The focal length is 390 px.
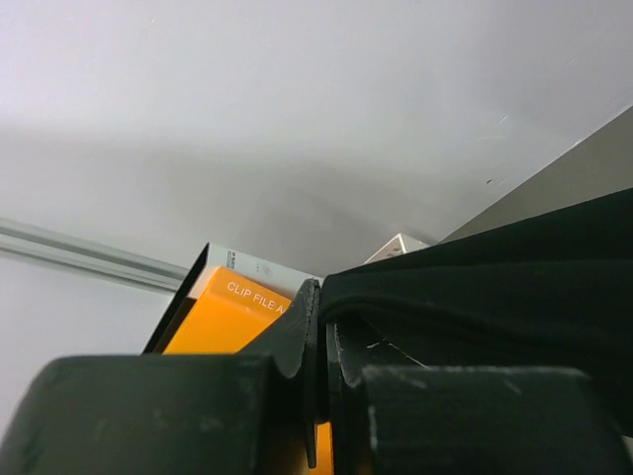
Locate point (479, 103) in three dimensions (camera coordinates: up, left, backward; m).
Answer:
(0.129, -0.151, -0.369)

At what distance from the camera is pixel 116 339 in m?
0.46

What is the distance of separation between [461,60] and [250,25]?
0.18 metres

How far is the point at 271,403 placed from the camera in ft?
0.13

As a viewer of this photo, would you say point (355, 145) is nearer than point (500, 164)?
Yes

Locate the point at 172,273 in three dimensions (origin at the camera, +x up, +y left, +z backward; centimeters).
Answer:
(-4.7, 19.9, -51.4)

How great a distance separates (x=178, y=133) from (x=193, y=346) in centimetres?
19.7

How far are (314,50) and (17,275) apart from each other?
405mm

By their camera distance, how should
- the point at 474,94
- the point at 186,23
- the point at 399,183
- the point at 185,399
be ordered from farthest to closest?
the point at 399,183 > the point at 474,94 > the point at 186,23 > the point at 185,399

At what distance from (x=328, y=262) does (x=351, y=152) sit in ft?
0.64

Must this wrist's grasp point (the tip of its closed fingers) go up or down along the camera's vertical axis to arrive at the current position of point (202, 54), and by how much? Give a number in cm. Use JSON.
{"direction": "up", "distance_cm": 16.7}

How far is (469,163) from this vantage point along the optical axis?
0.43 metres

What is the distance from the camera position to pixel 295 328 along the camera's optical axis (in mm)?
95

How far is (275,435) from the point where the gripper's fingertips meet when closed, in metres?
0.10

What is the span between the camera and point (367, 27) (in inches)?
12.01

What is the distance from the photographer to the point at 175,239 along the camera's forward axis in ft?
1.57

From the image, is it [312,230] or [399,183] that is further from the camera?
[312,230]

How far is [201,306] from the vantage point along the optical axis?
0.966 feet

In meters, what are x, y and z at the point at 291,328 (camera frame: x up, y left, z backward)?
(-0.022, 0.007, -0.095)

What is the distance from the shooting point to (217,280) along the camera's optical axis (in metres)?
0.29

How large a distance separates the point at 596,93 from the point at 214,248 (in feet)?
1.27

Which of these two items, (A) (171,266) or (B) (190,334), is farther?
(A) (171,266)

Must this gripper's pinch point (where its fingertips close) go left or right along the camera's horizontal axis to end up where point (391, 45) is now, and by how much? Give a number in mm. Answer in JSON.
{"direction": "right", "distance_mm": 57}

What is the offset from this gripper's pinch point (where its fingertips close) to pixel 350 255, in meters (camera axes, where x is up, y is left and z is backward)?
(-0.006, -0.040, -0.392)

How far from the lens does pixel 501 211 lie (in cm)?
46.7

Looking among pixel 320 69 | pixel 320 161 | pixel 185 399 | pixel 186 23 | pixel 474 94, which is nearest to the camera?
pixel 185 399

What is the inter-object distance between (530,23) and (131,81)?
1.099 feet
